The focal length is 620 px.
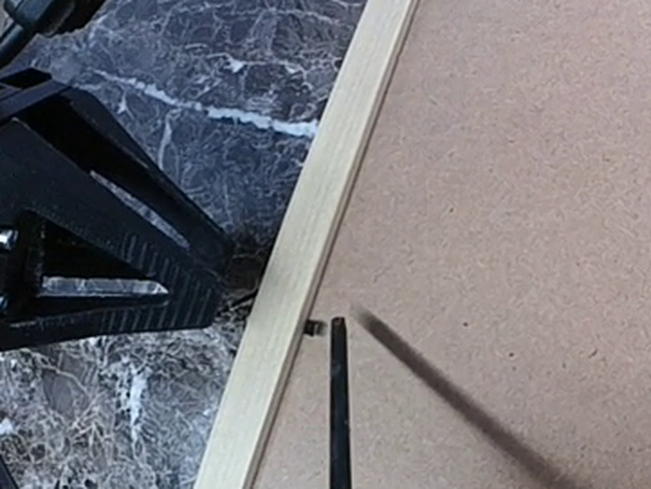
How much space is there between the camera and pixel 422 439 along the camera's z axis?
159mm

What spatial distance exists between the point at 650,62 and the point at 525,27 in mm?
43

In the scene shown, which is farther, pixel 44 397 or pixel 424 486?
pixel 44 397

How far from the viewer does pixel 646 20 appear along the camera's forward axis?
171 mm

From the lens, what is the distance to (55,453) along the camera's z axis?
0.245 meters

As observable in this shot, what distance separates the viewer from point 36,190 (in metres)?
0.146

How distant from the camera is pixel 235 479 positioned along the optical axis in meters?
0.174

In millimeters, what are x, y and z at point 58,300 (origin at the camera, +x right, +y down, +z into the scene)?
(-78, 15, 169)

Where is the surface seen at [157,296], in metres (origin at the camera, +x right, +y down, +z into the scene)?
(-0.048, 0.014, 0.173)

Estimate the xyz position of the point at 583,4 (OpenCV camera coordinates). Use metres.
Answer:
(0.084, -0.082, 0.184)

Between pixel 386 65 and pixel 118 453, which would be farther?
pixel 118 453

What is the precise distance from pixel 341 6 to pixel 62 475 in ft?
0.779

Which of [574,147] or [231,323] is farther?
[231,323]

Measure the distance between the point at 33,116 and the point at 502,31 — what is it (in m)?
0.151

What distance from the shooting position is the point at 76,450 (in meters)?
0.239

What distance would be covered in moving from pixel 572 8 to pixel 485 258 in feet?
0.303

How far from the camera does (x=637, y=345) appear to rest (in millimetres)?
142

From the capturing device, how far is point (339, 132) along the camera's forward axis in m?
0.202

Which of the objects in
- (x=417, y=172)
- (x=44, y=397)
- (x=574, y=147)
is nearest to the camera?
(x=574, y=147)

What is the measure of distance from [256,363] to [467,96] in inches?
4.20

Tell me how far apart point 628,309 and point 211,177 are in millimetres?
172

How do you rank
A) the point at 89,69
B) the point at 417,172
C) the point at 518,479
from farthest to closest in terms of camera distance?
the point at 89,69 → the point at 417,172 → the point at 518,479

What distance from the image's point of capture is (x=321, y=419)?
0.174 metres
